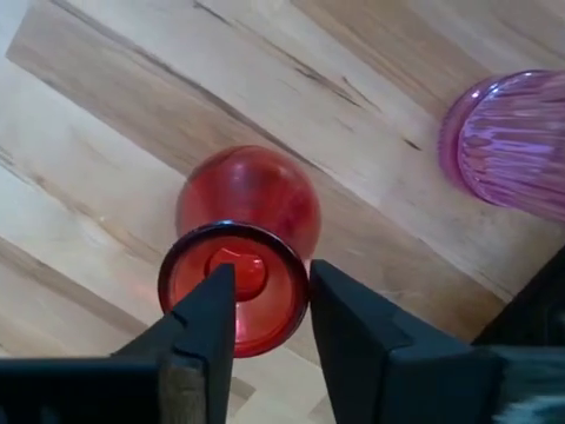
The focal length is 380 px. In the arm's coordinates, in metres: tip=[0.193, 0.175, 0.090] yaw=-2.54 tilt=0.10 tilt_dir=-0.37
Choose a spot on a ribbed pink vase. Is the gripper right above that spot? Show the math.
Ribbed pink vase: at (524, 130)
Going straight down, the gripper lands at: (273, 276)
Offset right in the picture ≈ 0.101 m
Offset up in the picture ≈ 0.038 m
Picture right, in the arm's axes = (cos(yaw), sin(yaw)) = (cos(-2.54), sin(-2.54)) = (-0.824, -0.566)
Picture up, in the arm's axes = (-sin(yaw), cos(yaw)) = (0.566, -0.824)
Move = offset right * picture right + offset up * picture up = 0.101 * (-0.824, -0.566) + 0.038 * (0.566, -0.824) = (-0.062, -0.088) m
Target = tip + move = (0.193, 0.175) + (-0.062, -0.088) = (0.131, 0.087) m
Length of the move = sqrt((-0.062)^2 + (-0.088)^2) = 0.108 m
Lined up (within 0.02 m)? 0.108 >= 0.02, so no
